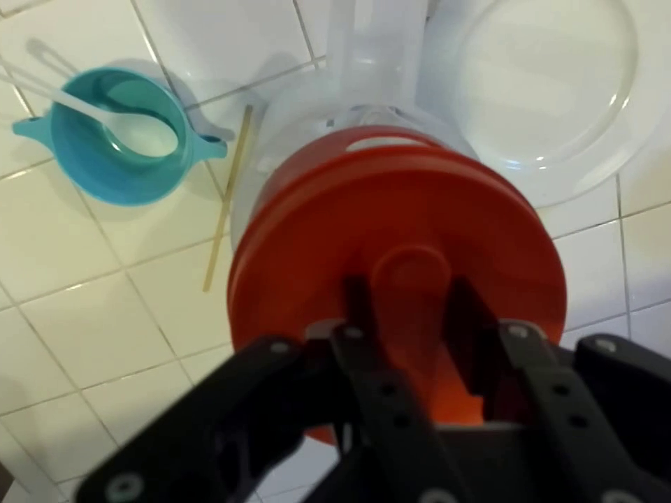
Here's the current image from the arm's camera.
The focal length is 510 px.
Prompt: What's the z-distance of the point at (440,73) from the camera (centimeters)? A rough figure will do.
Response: 40 centimeters

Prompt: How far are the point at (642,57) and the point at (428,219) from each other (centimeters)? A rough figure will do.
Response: 36 centimeters

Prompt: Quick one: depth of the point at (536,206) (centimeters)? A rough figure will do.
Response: 46 centimeters

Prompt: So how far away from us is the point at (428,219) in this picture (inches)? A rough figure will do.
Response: 6 inches

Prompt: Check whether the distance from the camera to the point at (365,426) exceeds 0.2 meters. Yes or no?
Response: no

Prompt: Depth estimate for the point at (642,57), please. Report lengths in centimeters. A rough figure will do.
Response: 41 centimeters

